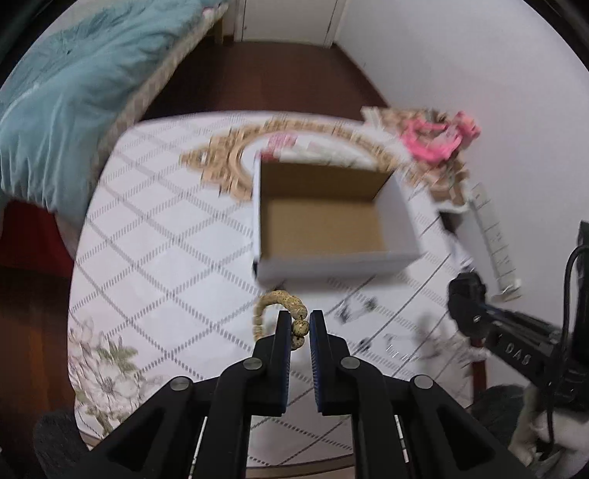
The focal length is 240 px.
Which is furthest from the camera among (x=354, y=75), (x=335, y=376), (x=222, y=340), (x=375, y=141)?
(x=354, y=75)

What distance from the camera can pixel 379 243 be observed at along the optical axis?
31.8 cm

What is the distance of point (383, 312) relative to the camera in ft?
0.908

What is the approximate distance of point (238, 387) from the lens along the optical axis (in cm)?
6.1

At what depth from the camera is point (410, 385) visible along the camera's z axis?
0.198ft

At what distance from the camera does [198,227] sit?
287 mm

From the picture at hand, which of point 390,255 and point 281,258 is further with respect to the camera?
point 390,255

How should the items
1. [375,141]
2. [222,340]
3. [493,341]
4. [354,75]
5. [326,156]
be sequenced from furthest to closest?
1. [354,75]
2. [375,141]
3. [326,156]
4. [222,340]
5. [493,341]

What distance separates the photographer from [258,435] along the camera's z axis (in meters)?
0.191

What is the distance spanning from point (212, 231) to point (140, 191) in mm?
141

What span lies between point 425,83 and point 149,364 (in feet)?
4.544

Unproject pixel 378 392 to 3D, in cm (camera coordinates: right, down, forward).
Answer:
(2.6, 4.6, 5.7)

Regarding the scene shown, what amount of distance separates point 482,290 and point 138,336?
378mm

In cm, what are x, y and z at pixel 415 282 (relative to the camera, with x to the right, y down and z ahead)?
(17.2, 5.9, 30.3)

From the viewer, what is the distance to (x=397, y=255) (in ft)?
0.784

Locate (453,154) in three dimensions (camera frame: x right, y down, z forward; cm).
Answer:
(63.7, -35.7, 75.6)

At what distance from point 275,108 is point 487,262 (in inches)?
47.56

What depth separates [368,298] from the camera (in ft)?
0.926

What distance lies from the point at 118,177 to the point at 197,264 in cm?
22.1

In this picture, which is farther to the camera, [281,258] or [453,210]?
[453,210]

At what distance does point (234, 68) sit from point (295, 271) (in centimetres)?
167.1

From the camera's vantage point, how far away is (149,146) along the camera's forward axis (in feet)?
1.100

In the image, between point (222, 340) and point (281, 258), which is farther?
point (222, 340)
